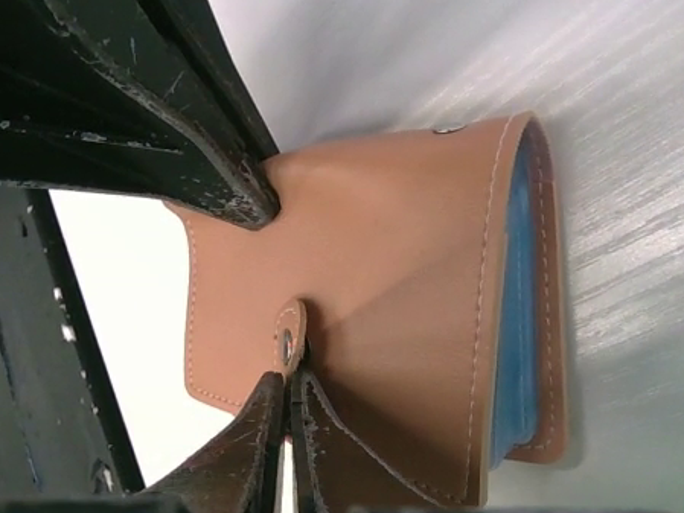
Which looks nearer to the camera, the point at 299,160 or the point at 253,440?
the point at 253,440

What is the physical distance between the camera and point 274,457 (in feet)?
0.293

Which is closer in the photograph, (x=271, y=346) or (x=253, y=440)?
(x=253, y=440)

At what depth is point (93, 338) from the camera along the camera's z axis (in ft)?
0.795

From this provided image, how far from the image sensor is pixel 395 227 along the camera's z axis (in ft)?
0.427

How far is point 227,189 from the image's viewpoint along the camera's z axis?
0.472 feet

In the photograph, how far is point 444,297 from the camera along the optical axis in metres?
0.122

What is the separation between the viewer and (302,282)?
0.494ft

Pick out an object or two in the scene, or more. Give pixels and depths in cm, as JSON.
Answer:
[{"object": "card holder", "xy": [381, 283], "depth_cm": 13.3}]

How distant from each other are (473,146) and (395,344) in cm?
4.4

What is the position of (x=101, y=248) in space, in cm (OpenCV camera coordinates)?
(-9.6, -0.3, 23.3)

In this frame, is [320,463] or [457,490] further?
[457,490]

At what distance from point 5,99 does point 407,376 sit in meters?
0.099

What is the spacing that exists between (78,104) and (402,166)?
6.9cm

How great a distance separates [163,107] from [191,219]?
0.070m

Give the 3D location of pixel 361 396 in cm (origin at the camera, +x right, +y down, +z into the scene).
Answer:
(0.4, 3.2, 13.6)

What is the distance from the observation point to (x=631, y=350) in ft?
0.388

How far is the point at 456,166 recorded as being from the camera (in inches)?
4.71
